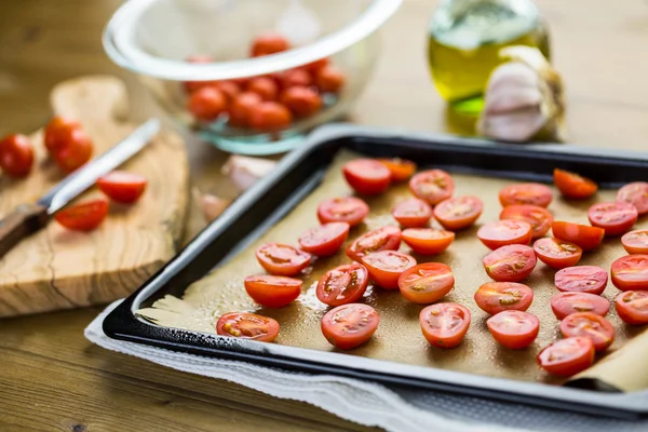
1. Is the garlic bulb at pixel (523, 98) at less than 1 metre from the camera? True or false?
True.
2. From where this photo was taken, how far away is the spot at pixel (112, 258), in meters? Round it.
0.82
3. Quick one: the spot at pixel (21, 240) or the halved cherry tomato at pixel (247, 326), which is farther out from the camera?
spot at pixel (21, 240)
